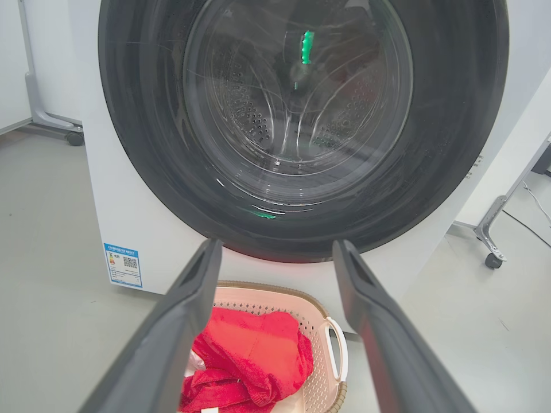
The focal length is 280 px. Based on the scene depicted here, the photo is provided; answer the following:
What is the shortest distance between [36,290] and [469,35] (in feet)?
2.467

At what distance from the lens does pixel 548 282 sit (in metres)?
1.076

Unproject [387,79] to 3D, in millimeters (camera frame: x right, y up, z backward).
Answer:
(144, 164, -358)

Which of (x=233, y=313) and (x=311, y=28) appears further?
(x=233, y=313)

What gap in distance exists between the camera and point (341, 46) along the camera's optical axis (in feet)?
1.167

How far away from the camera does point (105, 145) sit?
0.419 metres

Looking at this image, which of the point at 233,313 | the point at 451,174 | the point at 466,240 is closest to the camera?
the point at 451,174

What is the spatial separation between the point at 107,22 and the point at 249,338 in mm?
457

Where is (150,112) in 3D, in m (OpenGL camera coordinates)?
(-0.167, 0.126, -0.377)

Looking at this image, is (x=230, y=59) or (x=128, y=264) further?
(x=128, y=264)

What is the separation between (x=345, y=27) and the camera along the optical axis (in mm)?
341

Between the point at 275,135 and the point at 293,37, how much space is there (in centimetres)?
13.3

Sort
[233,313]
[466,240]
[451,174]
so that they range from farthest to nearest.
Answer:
[466,240]
[233,313]
[451,174]

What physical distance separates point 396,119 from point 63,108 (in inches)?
44.66

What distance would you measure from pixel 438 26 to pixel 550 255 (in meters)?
1.630

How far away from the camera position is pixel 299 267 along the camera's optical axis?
1.613 feet

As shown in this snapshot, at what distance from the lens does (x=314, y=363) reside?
1.337 feet

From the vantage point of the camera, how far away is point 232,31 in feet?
1.189

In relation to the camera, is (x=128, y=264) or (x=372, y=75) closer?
(x=372, y=75)

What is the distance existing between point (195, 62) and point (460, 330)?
0.933 m

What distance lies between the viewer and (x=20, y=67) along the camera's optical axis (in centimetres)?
90.5

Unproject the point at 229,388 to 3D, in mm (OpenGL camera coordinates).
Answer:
(-64, -257, -379)

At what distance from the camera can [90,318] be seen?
0.491m
